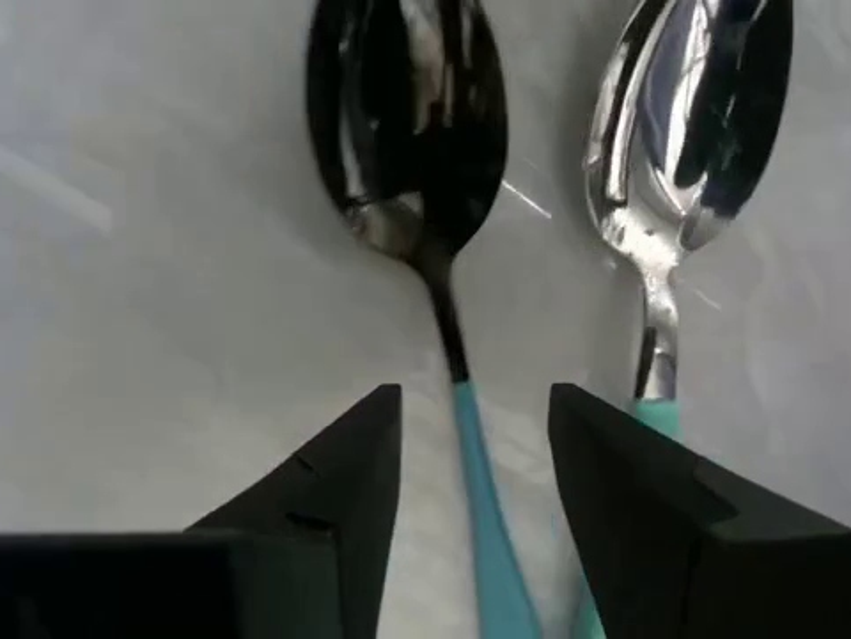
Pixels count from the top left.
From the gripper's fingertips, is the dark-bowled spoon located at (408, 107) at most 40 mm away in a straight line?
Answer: nope
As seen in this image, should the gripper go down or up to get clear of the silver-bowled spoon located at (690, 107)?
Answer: down
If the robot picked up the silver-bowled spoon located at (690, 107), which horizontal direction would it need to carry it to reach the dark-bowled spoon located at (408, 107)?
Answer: left
